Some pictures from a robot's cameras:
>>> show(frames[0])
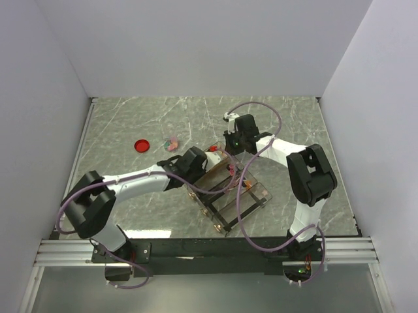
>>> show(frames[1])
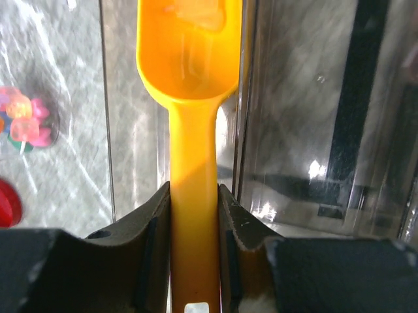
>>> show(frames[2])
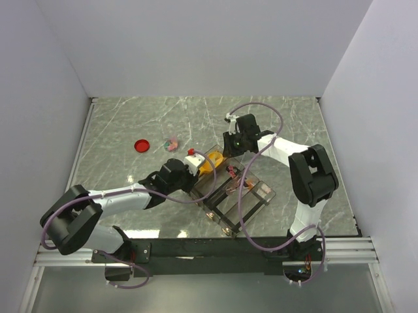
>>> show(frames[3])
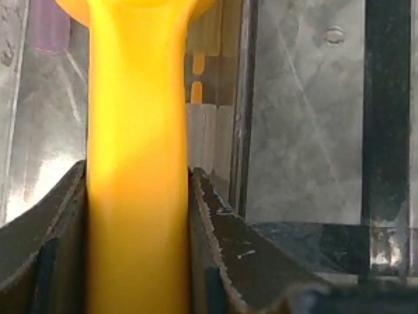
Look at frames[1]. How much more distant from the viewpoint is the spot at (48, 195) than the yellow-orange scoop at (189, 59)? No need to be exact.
Roughly 119 mm farther from the camera.

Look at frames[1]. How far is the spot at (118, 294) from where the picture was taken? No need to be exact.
Somewhere near 60 mm.

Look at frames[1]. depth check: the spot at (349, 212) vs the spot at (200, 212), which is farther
The spot at (349, 212), I'd say.

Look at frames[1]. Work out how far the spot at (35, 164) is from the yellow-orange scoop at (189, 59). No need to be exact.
It comes to 217 mm.

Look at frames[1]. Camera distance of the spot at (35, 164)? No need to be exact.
I'd estimate 269 mm.

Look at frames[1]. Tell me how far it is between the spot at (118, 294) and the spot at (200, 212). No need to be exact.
About 61 mm, straight-line.

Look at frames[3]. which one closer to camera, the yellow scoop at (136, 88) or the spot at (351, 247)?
The yellow scoop at (136, 88) sits closer.

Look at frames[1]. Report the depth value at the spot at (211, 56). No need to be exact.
Looks like 155 mm.

